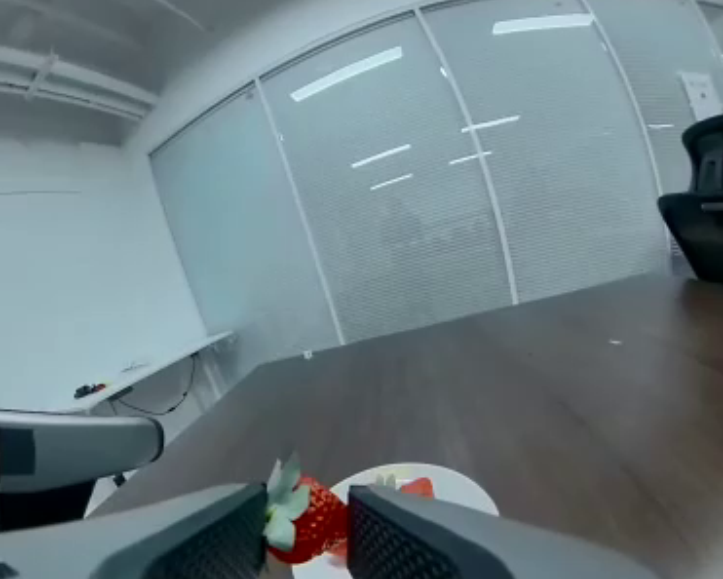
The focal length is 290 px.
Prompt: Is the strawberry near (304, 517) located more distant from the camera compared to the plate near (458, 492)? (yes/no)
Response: No.

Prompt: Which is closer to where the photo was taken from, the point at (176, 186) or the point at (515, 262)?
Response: The point at (515, 262).

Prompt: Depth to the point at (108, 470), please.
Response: Around 0.08 m.

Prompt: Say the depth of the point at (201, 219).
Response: Around 2.01 m.

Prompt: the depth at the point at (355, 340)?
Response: Around 1.90 m.

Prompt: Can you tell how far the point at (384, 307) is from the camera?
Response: Around 1.83 m.

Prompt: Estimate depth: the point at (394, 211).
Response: Around 1.74 m.

